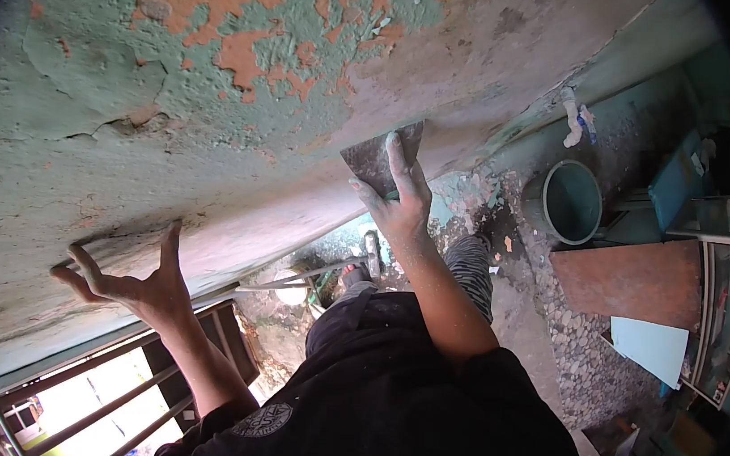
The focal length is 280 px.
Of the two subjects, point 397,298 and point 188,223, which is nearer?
point 188,223

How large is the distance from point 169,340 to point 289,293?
1.186 meters

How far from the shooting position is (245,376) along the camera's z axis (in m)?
1.641

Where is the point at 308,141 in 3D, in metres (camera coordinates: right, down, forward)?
(-0.044, -0.068, 0.204)

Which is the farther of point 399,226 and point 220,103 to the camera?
point 399,226

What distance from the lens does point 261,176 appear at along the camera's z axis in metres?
0.227

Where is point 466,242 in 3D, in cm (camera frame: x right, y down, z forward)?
(31.9, 4.5, 82.0)

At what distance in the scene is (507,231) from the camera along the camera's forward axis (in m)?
1.272

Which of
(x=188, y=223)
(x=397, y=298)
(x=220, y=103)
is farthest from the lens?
(x=397, y=298)

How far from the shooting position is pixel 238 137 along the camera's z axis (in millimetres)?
145

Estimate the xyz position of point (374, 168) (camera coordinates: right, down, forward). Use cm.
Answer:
(1.0, -6.6, 30.1)

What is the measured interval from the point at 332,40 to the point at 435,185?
48.80 inches

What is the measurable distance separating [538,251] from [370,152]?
134.8 centimetres

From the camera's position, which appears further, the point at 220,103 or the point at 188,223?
the point at 188,223

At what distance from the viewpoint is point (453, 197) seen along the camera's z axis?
49.97 inches

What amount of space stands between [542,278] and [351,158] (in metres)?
1.437

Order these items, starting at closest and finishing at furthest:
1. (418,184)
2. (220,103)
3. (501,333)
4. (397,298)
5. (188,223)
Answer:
(220,103) → (188,223) → (418,184) → (397,298) → (501,333)

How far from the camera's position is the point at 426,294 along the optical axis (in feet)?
1.171

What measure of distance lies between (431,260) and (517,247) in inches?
45.73

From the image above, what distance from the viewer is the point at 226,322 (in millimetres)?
1644

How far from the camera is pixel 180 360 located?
0.229 m

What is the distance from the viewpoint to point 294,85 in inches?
4.92

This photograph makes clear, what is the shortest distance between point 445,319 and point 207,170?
13.19 inches
